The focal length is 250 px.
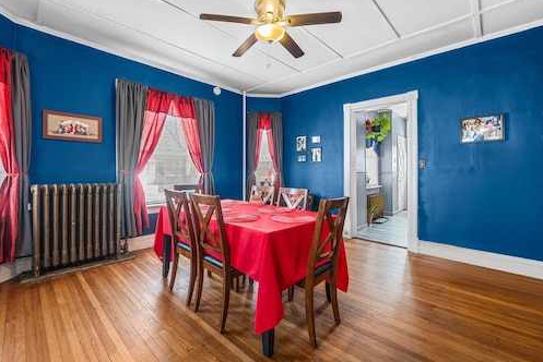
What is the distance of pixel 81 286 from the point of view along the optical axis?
2428mm

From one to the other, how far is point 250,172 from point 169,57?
8.27 feet

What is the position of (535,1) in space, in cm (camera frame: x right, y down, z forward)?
(248, -171, 254)

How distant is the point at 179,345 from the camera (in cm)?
169

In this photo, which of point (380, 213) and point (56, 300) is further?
point (380, 213)

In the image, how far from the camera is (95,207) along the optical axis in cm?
293

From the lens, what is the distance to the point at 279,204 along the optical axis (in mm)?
3575

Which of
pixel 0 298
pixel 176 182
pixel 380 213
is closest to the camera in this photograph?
pixel 0 298

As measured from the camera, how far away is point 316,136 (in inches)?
191

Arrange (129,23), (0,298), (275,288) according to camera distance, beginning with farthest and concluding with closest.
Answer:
1. (129,23)
2. (0,298)
3. (275,288)

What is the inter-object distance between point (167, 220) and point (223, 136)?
2.54 metres

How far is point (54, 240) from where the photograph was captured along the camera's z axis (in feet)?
8.63

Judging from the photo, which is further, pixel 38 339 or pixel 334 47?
pixel 334 47

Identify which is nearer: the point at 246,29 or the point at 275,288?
the point at 275,288

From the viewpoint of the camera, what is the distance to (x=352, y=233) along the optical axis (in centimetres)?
454

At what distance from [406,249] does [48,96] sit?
5081 mm

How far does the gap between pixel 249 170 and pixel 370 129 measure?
298 cm

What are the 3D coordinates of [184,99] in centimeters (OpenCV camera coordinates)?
(-145, -133, 402)

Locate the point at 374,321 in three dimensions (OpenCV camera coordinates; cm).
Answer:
(79, 109, 206)

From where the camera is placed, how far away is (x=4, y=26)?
2.40 meters

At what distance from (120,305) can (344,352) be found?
5.99 feet

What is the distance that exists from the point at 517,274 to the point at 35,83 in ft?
19.1

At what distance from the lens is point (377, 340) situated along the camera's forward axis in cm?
183
